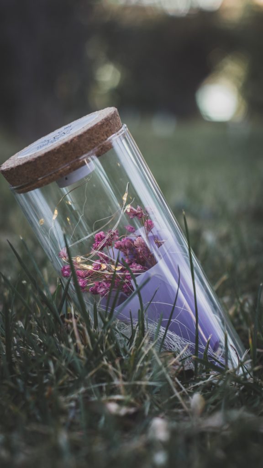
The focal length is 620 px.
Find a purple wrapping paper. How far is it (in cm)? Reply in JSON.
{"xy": [168, 295], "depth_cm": 43.9}
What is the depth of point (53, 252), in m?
0.469
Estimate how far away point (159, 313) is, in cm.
44.3
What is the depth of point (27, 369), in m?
0.402
